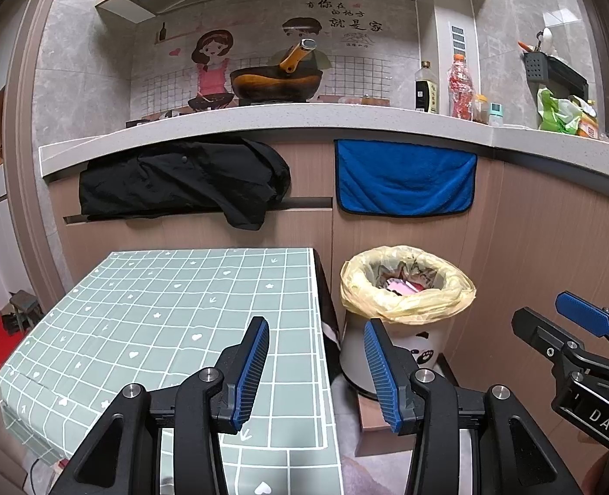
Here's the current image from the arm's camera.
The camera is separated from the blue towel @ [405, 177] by 56.6 cm.
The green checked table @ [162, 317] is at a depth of 40.0 cm.
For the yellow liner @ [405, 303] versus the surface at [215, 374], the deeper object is the yellow liner @ [405, 303].
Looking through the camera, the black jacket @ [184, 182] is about 56.1 cm away.
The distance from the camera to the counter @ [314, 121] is 51.4 cm.
